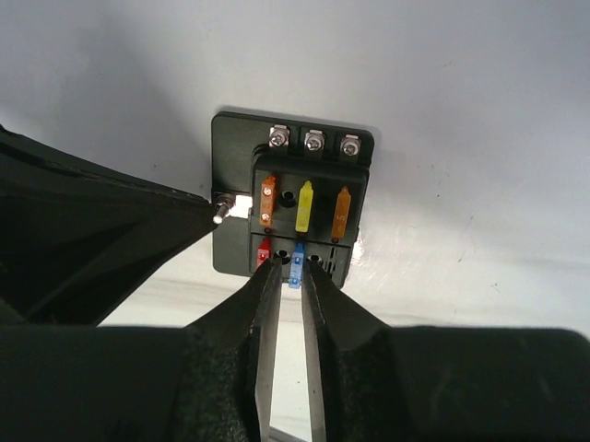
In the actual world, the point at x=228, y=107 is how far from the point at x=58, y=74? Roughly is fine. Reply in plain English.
The straight-line distance between the point at x=228, y=107 and the point at x=58, y=74 is 77 mm.

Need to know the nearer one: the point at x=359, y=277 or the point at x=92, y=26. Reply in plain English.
Looking at the point at x=359, y=277 and the point at x=92, y=26, the camera sits closer to the point at x=92, y=26.

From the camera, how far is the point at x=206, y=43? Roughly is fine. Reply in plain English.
The point at x=206, y=43 appears at a camera distance of 144 mm.

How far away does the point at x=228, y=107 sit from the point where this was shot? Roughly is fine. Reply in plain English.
From the viewpoint of this photo, the point at x=228, y=107 is 155 mm away.

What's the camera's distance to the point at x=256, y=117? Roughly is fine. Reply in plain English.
Along the camera's viewing axis, the point at x=256, y=117 is 153 mm out.

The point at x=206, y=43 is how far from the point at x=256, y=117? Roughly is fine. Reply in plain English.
The distance of the point at x=256, y=117 from the point at x=206, y=43 is about 35 mm.

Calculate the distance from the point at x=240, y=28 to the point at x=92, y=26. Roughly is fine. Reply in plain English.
From the point at x=240, y=28 to the point at x=92, y=26 it is 62 mm.

